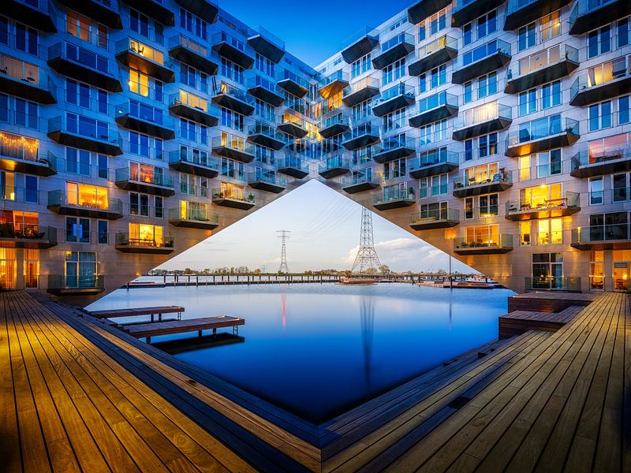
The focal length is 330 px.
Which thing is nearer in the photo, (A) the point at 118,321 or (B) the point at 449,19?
(A) the point at 118,321

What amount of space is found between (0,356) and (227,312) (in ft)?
59.1

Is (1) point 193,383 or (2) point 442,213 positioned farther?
(2) point 442,213

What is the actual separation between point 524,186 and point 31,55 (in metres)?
32.1

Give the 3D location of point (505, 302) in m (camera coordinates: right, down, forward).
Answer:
(16.76, 5.82, 29.08)

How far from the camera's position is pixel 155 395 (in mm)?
3842

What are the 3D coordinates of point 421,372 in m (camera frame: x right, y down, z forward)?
(3.55, 4.55, 11.01)

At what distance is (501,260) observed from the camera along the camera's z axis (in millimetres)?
23625

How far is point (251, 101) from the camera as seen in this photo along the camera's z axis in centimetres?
3088

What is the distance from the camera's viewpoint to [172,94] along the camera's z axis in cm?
2573

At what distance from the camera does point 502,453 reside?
99.0 inches

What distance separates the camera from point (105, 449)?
2598 mm

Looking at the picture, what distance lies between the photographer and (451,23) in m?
26.2

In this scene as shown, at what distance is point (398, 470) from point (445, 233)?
26.5 metres

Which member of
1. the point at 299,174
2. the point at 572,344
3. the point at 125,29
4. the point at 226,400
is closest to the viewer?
the point at 226,400

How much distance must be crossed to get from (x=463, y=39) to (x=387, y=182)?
12.4 meters

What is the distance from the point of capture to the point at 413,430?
3.09m

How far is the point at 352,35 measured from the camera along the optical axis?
32.6 m

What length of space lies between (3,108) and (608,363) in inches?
1075

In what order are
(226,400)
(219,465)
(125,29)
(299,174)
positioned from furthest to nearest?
(299,174), (125,29), (226,400), (219,465)

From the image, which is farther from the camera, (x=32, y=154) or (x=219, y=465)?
(x=32, y=154)

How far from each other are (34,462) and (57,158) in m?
23.6

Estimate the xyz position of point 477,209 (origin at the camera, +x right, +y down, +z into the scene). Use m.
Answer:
(12.29, -2.06, 24.95)
